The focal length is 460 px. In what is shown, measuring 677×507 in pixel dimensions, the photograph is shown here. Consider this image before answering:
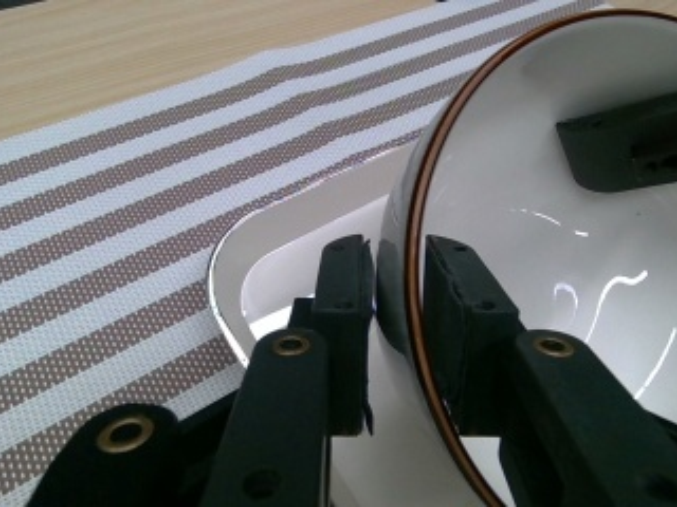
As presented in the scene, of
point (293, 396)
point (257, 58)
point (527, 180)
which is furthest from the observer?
point (257, 58)

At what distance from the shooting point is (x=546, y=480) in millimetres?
59

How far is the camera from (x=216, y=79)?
0.230m

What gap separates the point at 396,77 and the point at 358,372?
0.199 metres

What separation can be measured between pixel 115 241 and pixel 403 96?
0.150 m

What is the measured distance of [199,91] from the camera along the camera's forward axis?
22.4cm

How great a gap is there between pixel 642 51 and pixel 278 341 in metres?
0.095

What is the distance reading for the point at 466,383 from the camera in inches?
2.84

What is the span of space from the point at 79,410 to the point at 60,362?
1.8 cm

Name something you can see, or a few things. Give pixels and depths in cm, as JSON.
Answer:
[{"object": "white plate", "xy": [278, 254], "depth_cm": 17.2}]

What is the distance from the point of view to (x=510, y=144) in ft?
0.390

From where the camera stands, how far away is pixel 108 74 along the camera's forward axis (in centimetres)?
22.8

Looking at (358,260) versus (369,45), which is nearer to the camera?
(358,260)

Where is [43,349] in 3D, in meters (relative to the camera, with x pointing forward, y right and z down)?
(0.151, -0.095, 0.031)

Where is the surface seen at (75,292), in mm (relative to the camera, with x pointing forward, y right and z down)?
(162, -92, 14)

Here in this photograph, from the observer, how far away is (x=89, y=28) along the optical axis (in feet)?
0.813

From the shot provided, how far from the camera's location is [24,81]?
0.222 metres

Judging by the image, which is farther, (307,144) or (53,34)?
(53,34)
